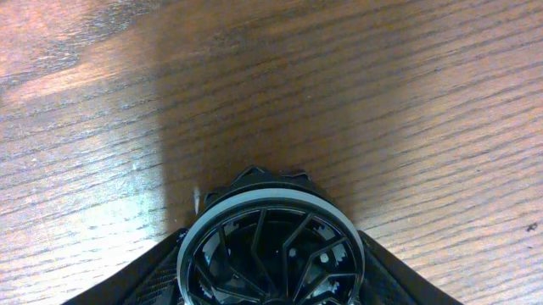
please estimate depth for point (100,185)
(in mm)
89 mm.
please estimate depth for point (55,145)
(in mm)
84 mm.
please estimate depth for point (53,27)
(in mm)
74 mm.
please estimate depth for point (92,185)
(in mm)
89 mm.
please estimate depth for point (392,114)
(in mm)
87 mm.
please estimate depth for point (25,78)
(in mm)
78 mm.
